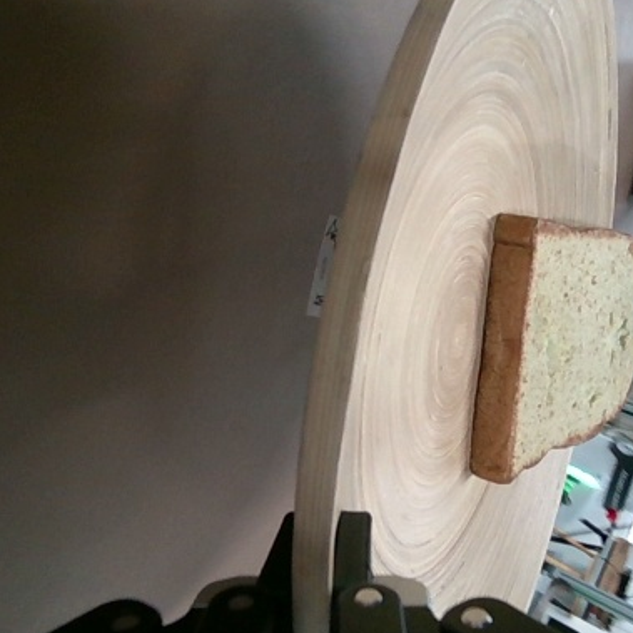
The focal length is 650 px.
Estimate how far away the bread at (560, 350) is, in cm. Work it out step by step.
True size ≈ 9.8 cm
Opposite edges: (550, 450), (574, 226)
Size in pixels = √((574 - 550)² + (450 - 226)²) = 225 px
Distance = focal length × true size / size in pixels = 650 × 9.8 / 225 = 28.3 cm
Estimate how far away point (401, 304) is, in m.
0.200
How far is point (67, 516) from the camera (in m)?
0.251
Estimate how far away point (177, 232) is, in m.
0.256
